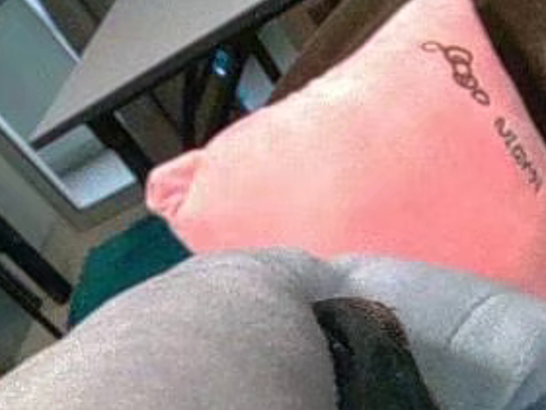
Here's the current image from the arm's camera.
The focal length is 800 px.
Out of pixel (256, 270) and pixel (332, 139), which is closer in? pixel (256, 270)
Out of pixel (293, 200) and pixel (478, 383), which is closer in? pixel (478, 383)
Out of pixel (279, 371) and pixel (496, 161), which is closer in? pixel (279, 371)
How far does pixel (279, 371) sit from pixel (256, 270)? No need to be exact. about 22 mm
